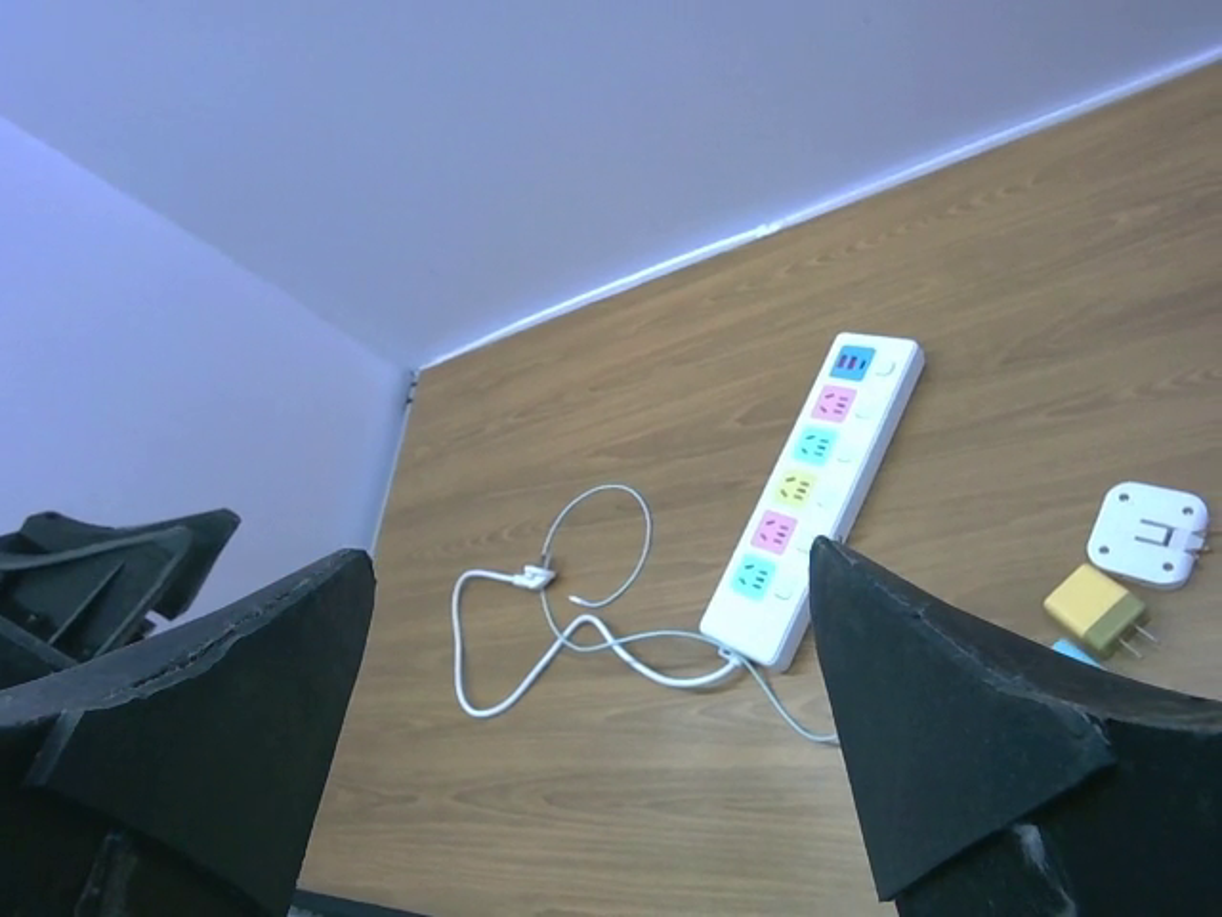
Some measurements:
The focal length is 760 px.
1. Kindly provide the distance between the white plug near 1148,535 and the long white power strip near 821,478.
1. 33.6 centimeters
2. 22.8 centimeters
2
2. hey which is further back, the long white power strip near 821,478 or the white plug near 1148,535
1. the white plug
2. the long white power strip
2
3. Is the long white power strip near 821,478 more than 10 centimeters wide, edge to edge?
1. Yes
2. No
2
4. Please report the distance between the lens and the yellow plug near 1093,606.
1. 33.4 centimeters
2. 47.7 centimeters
2
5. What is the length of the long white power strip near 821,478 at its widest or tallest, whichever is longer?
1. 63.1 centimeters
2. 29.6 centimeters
2
